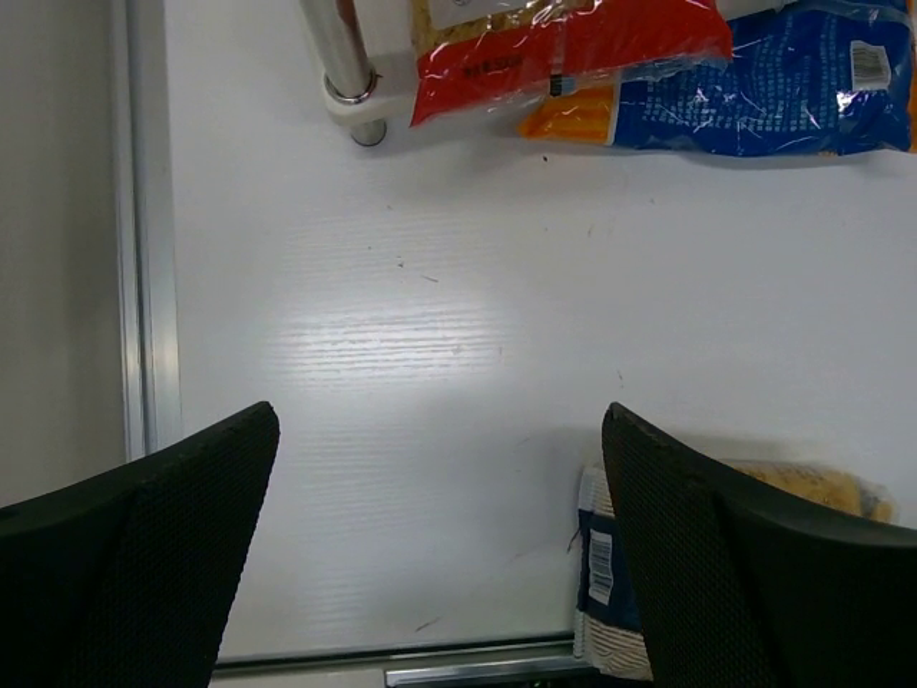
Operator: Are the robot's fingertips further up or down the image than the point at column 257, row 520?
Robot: up
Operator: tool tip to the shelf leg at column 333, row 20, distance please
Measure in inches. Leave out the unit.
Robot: 8.7
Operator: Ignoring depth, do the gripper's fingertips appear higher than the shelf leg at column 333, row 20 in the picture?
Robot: no
